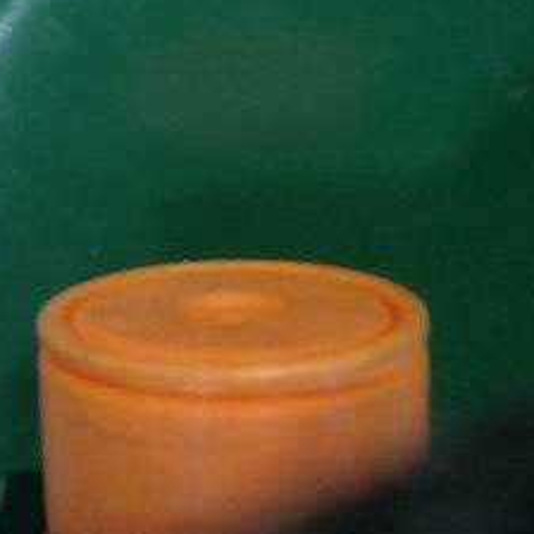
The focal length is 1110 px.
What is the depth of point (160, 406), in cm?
12.2
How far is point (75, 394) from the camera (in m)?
0.127
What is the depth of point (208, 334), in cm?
13.0
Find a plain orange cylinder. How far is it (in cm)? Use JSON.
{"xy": [230, 399], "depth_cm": 12.0}
